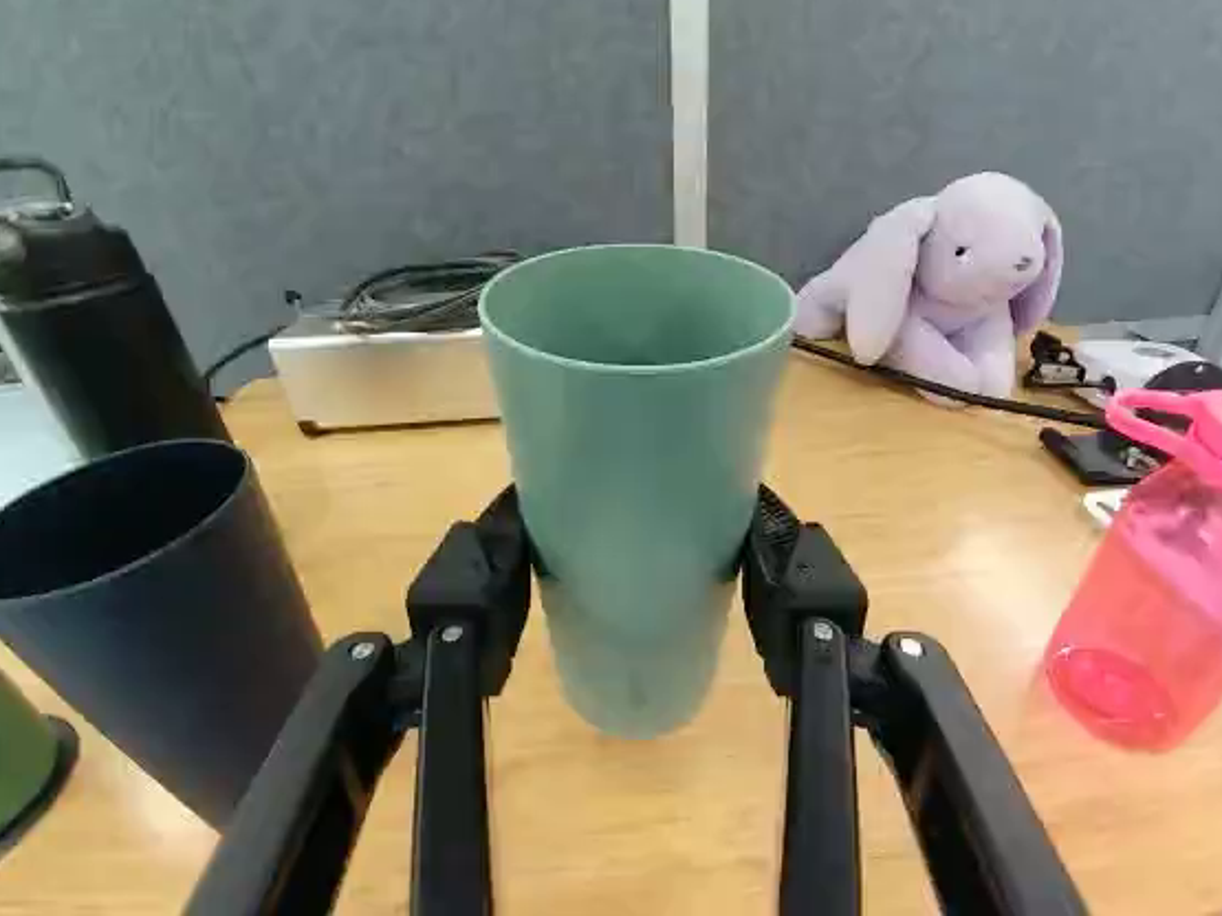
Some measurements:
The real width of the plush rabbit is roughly 8.1 inches.
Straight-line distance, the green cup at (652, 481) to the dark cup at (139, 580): 6.4 inches.
